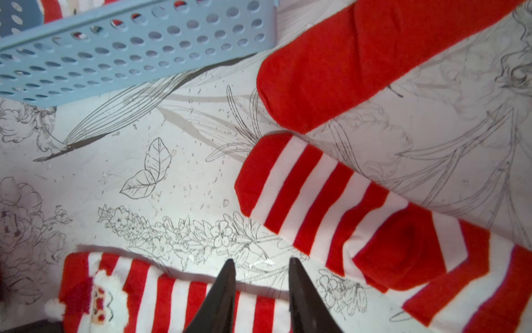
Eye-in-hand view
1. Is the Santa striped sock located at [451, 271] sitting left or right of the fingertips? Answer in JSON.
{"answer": "right"}
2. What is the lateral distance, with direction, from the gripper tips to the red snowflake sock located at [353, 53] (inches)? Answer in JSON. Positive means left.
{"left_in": -3}
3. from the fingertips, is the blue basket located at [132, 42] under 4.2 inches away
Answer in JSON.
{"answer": false}
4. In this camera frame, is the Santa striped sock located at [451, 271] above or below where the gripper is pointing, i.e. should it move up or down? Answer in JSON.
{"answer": "down"}
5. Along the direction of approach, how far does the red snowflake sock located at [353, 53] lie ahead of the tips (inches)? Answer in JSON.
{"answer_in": 5}
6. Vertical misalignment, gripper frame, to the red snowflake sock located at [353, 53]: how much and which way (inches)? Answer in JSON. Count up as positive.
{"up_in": 4}
